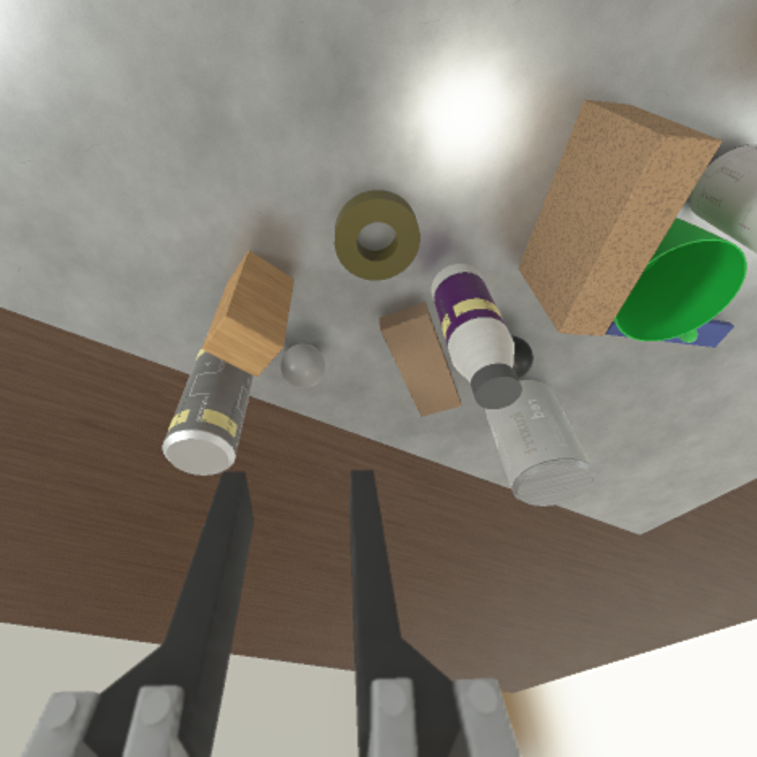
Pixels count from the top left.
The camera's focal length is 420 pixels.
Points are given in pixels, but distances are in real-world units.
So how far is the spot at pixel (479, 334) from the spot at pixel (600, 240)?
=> About 9.0 cm
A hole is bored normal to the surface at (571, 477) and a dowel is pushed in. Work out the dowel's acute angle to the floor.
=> About 90 deg
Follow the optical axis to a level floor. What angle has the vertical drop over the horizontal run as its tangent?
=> About 47 deg
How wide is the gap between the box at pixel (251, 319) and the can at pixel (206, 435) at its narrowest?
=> About 3.6 cm
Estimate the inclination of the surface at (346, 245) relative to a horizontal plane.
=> About 0 deg
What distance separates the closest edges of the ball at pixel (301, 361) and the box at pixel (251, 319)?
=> About 3.8 cm
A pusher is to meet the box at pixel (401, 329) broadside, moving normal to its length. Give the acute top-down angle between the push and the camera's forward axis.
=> About 70 deg
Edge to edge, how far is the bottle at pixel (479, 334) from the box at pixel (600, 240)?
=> About 3.0 cm
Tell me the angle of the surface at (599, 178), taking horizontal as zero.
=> About 90 deg
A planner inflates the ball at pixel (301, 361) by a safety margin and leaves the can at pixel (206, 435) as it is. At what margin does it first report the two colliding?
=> About 2.3 cm
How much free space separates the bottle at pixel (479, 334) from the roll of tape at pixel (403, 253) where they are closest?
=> About 3.4 cm
